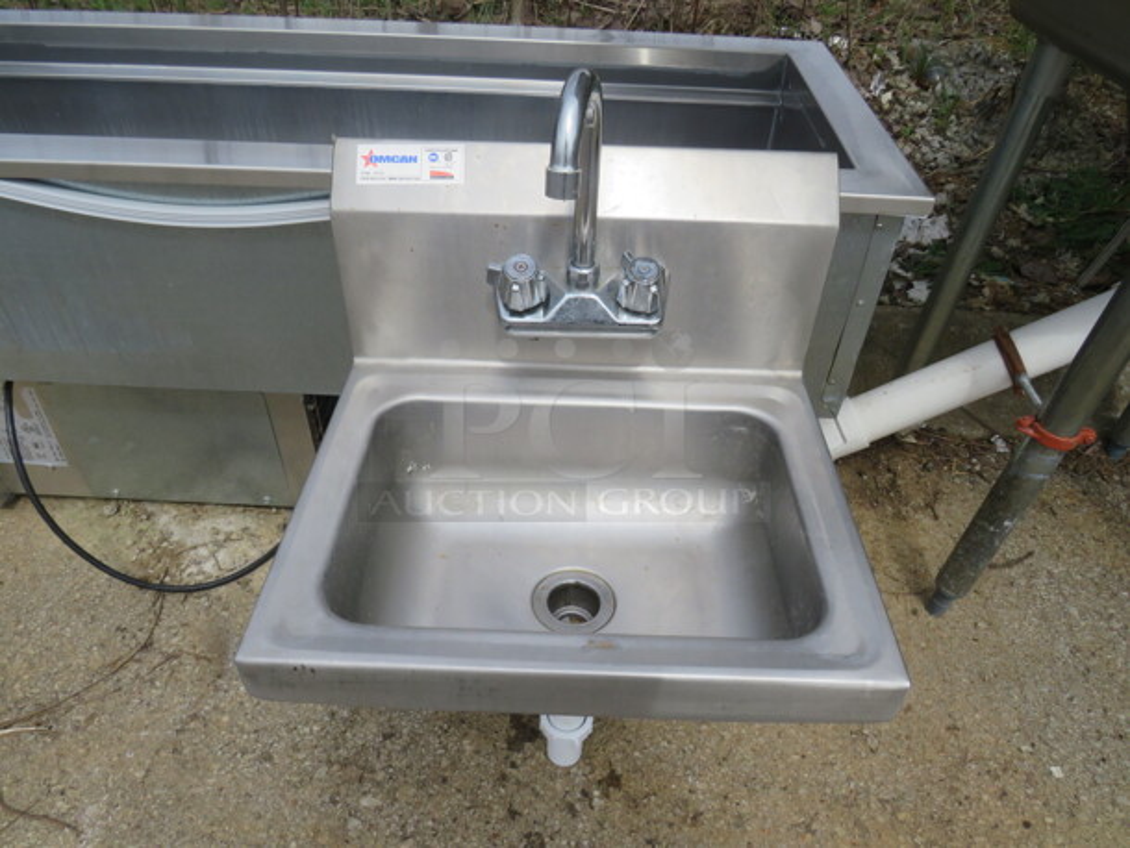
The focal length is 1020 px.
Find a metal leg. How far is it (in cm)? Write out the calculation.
Position in the image: (990, 197)
Endpoints: (908, 371), (1056, 49)
Size in the image = √((1056 − 908)² + (371 − 49)²) = 354 px
Real size ≈ 36.2 cm
Distance = focal length × real size ÷ size in the image = 1020 × 36.2 ÷ 354 = 104.3 cm
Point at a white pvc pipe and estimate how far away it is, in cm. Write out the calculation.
Position in the image: (958, 378)
Endpoints: (825, 437), (1110, 297)
Size in the image = √((1110 − 825)² + (437 − 297)²) = 318 px
Real size ≈ 32.6 cm
Distance = focal length × real size ÷ size in the image = 1020 × 32.6 ÷ 318 = 104.6 cm
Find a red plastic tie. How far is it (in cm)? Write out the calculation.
Position in the image: (1053, 437)
Endpoints: (1017, 426), (1093, 443)
Size in the image = √((1093 − 1017)² + (443 − 426)²) = 78 px
Real size ≈ 7.0 cm
Distance = focal length × real size ÷ size in the image = 1020 × 7.0 ÷ 78 = 91.5 cm
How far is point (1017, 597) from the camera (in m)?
1.105
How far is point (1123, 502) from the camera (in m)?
1.228
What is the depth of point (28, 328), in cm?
89.3
